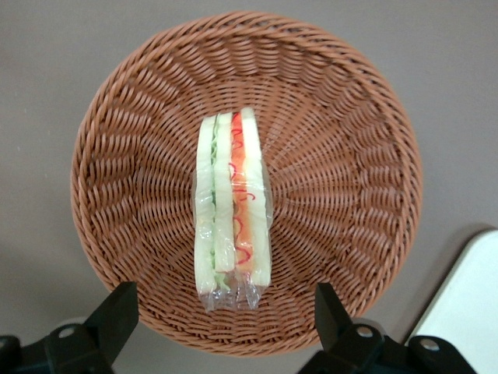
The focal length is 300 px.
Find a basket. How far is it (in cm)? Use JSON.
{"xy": [349, 156], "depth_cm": 28.5}
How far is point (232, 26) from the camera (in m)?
0.223
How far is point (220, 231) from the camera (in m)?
0.195
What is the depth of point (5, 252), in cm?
32.0
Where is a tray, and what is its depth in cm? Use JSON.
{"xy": [466, 303], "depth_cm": 32.4}
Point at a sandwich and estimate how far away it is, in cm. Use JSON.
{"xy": [233, 202], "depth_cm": 20.5}
